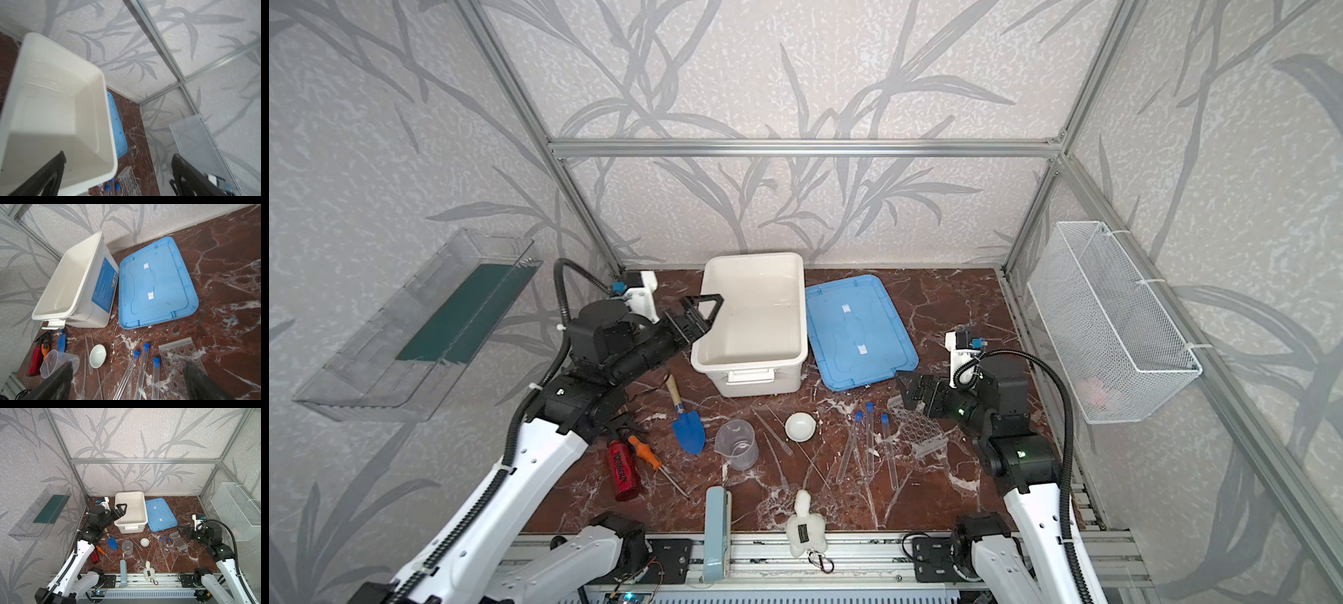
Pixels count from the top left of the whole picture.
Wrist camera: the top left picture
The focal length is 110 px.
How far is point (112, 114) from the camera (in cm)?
62.6
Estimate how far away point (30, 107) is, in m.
0.34
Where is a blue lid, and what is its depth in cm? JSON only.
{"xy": [117, 132], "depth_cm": 60.0}
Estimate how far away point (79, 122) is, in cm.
41.4
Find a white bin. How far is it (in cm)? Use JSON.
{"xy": [46, 110], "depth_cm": 37.4}
